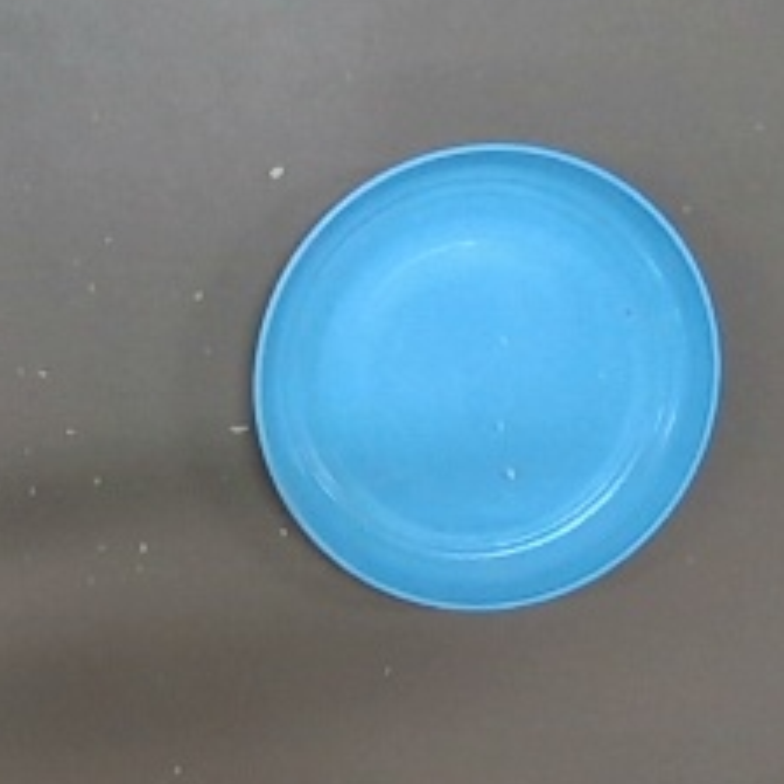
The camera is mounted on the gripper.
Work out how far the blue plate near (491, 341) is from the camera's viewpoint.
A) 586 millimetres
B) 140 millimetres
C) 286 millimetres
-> A) 586 millimetres
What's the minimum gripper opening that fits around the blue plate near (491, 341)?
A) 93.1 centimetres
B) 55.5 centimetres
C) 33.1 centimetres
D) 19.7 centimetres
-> D) 19.7 centimetres
